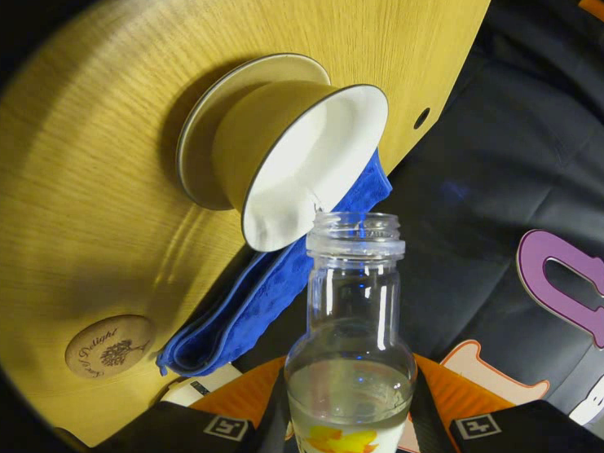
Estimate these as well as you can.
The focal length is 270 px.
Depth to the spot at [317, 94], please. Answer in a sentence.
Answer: The spot at [317, 94] is at a depth of 0.089 metres.
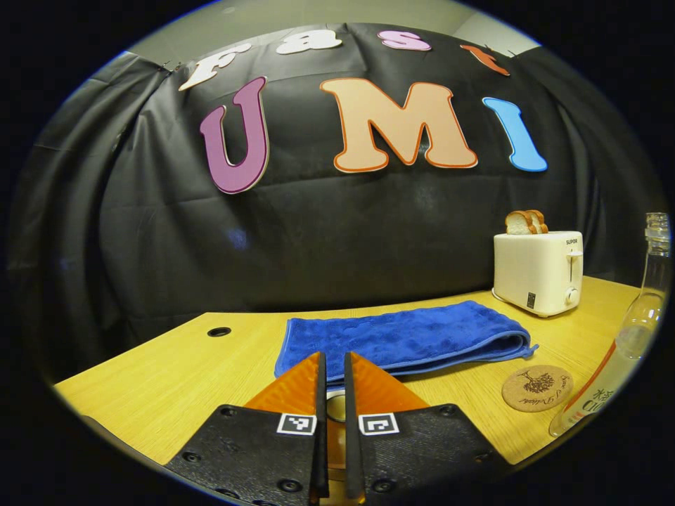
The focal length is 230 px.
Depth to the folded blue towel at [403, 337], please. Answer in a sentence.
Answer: The folded blue towel at [403, 337] is at a depth of 0.264 metres.
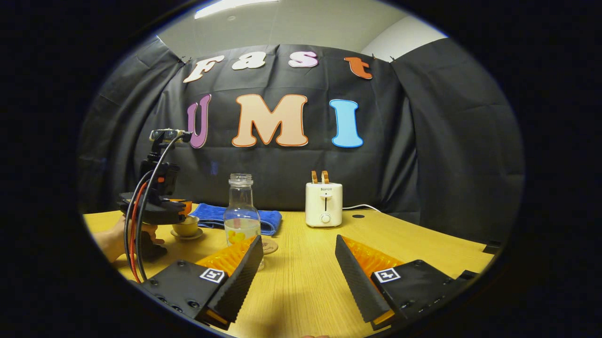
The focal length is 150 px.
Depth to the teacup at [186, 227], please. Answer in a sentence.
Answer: The teacup at [186, 227] is at a depth of 0.252 metres.
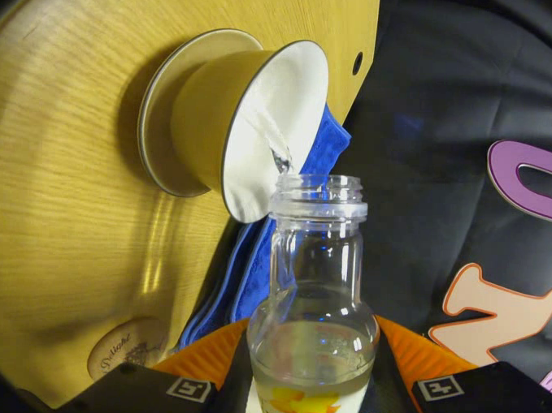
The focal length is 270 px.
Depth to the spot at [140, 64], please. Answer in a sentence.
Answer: The spot at [140, 64] is at a depth of 0.094 metres.
